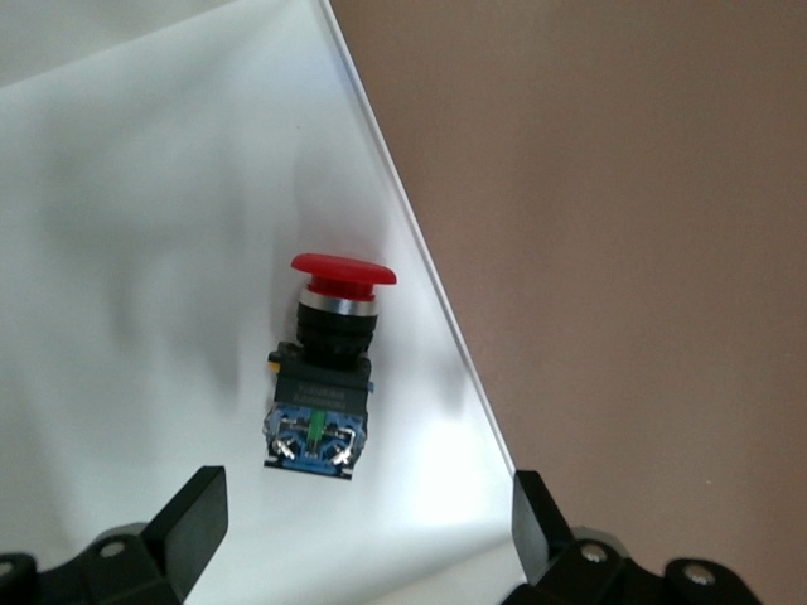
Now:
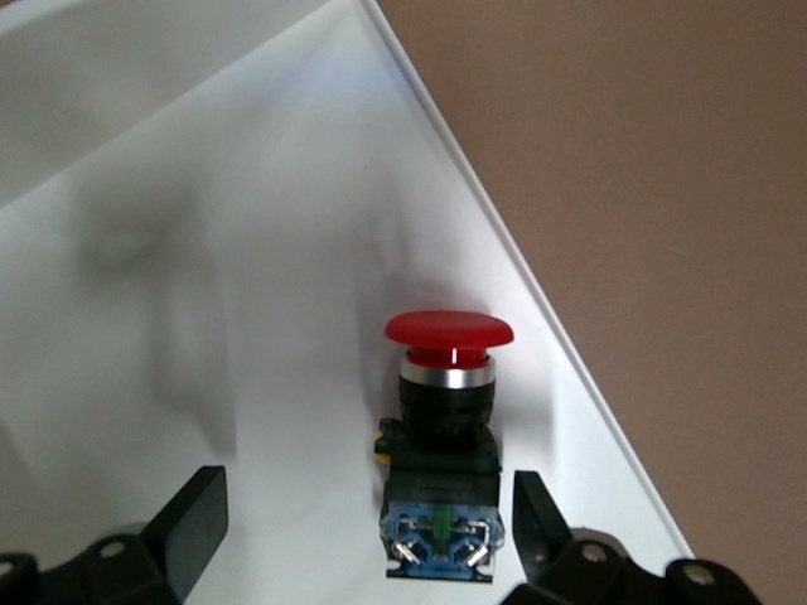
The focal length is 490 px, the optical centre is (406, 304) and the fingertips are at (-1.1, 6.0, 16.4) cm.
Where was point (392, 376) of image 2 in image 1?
[294, 305]
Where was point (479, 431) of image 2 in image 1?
[358, 355]
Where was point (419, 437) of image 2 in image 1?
[307, 354]
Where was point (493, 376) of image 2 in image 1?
[376, 312]
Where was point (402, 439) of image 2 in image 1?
[295, 356]
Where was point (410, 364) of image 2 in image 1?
[308, 292]
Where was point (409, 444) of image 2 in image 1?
[299, 359]
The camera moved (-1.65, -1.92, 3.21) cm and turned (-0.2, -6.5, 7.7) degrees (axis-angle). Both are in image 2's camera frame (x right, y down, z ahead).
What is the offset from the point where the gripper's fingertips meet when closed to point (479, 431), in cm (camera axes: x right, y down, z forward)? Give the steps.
In image 1: (358, 355)
Lens distortion: small
With the camera's turn undone = (358, 355) rotated by (0.2, 6.5, -7.7) degrees = (421, 355)
Disparity in y = 355 - 431 = -76 px
Pixels from centre = 355 - 304 = 51 px
Depth = (focal length * move down - pixels from centre * move ahead) / disparity = (490 * (-1.92) - 51 * 3.21) / (-76) = (-940.8 - 163.71) / (-76) = -1104.51 / (-76) = 14.5 cm
Right of the camera = (x - centre x) * depth / focal length = (479 - 406) * 14.5 / 490 = 2.2 cm
Down from the camera = (y - centre y) * depth / focal length = (431 - 304) * 14.5 / 490 = 3.8 cm
Offset = (right, down, depth) - fingertips = (2.2, 3.8, 14.5) - (-1.1, 6.0, 16.4) = (3.3, -2.2, -1.9) cm
Is that point where the fingertips would close? no
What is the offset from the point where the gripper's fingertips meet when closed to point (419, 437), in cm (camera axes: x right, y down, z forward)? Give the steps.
In image 1: (307, 354)
Lens distortion: small
With the camera's turn undone = (307, 354) rotated by (0.2, 6.5, -7.7) degrees = (371, 360)
Disparity in y = 360 - 437 = -77 px
Pixels from centre = 360 - 304 = 56 px
Depth = (focal length * move down - pixels from centre * move ahead) / disparity = (490 * (-1.92) - 56 * 3.21) / (-77) = (-940.8 - 179.76) / (-77) = -1120.56 / (-77) = 14.6 cm
Right of the camera = (x - centre x) * depth / focal length = (419 - 406) * 14.6 / 490 = 0.4 cm
Down from the camera = (y - centre y) * depth / focal length = (437 - 304) * 14.6 / 490 = 4.0 cm
Offset = (right, down, depth) - fingertips = (0.4, 4.0, 14.6) - (-1.1, 6.0, 16.4) = (1.5, -2.0, -1.8) cm
Is that point where the fingertips would close? no
